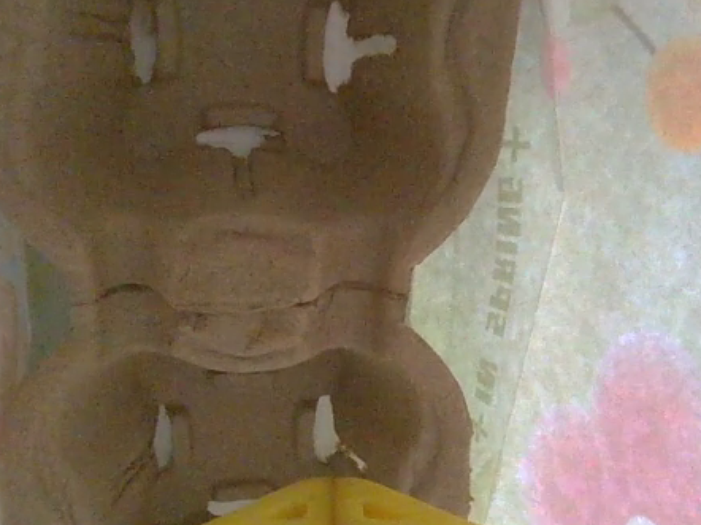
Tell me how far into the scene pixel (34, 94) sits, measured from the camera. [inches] 4.8 inches.
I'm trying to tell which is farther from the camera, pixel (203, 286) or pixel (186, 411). Pixel (186, 411).
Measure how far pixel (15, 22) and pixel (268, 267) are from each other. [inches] 2.7 inches.
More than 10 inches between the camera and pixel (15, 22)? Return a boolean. False
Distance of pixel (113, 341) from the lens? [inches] 5.3 inches.
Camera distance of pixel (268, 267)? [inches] 5.1 inches.
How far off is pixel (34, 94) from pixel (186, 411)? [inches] 3.5 inches.
